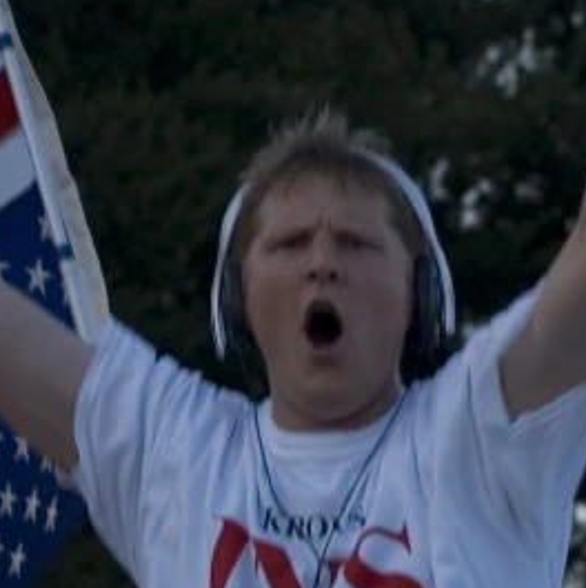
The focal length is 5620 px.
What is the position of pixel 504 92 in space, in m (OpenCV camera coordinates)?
(1.58, -1.50, 41.92)

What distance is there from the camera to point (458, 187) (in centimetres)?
3960

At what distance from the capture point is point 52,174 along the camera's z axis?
9.42m

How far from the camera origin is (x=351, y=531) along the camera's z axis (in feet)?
18.5

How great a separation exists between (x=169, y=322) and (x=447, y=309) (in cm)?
2718

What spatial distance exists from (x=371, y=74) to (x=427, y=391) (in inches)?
1277

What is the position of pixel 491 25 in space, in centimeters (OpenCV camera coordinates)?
(150, -203, 4256)

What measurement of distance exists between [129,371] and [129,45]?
32534mm

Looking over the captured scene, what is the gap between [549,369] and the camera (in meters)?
5.55

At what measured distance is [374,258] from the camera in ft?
19.6

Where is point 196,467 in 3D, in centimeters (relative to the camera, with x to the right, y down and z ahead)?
(-10, 18, 595)

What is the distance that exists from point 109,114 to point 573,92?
270 inches

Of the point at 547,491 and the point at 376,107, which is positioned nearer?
the point at 547,491

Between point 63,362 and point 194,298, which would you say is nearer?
point 63,362

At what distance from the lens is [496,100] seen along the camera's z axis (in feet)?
132

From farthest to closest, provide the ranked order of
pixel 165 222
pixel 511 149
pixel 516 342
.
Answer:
pixel 511 149 > pixel 165 222 > pixel 516 342

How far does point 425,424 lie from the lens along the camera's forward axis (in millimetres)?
5747

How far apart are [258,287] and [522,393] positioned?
0.51m

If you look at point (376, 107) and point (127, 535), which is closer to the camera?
point (127, 535)

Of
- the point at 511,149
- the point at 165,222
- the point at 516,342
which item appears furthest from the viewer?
the point at 511,149

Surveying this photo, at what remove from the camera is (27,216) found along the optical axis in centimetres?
996

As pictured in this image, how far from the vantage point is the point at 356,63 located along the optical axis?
38766mm

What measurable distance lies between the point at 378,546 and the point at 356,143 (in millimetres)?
811
